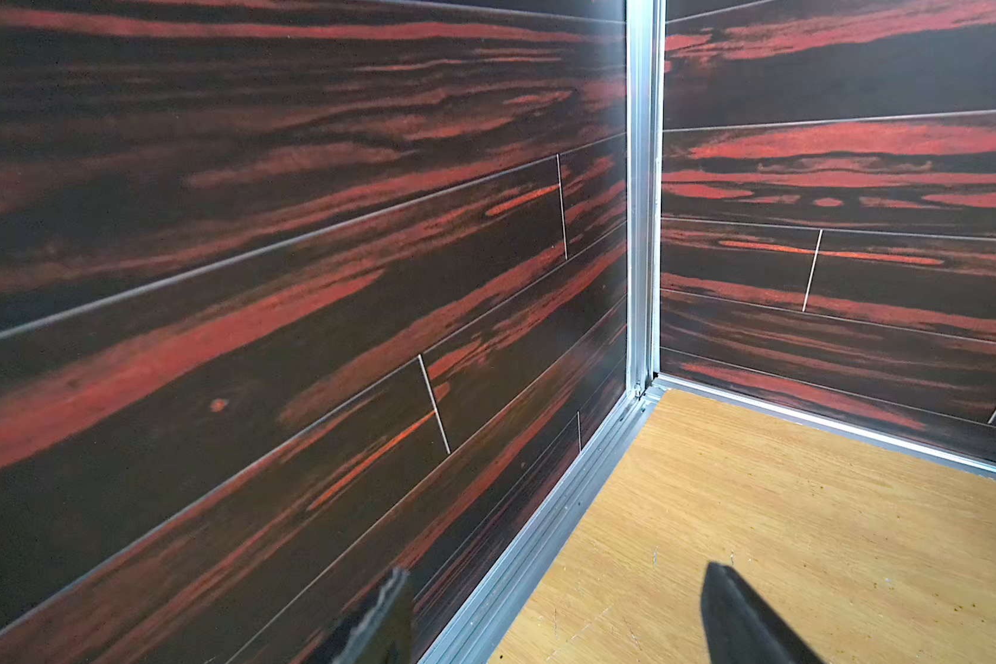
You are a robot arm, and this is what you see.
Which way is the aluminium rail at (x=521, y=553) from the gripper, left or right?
Left.

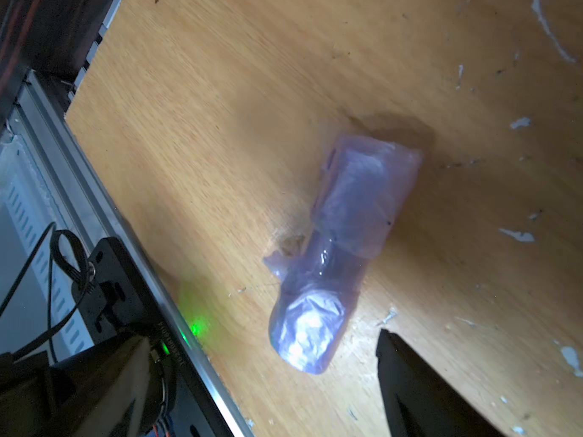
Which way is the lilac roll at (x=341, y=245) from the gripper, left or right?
Right.

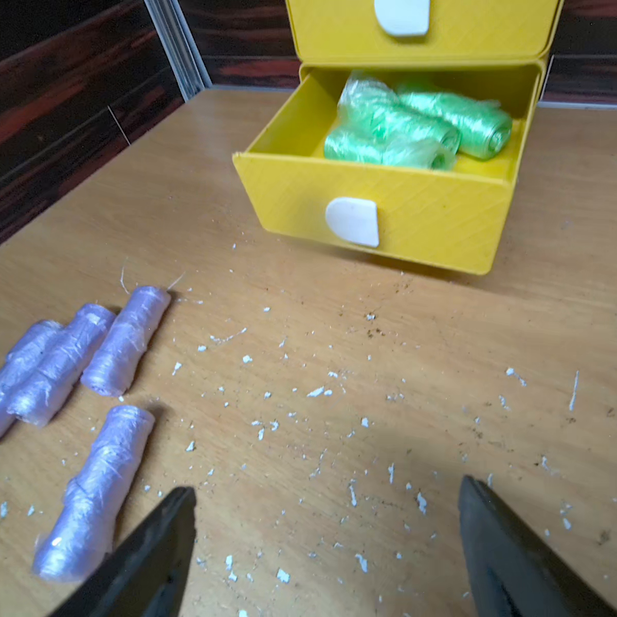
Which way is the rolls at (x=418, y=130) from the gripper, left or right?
Right.

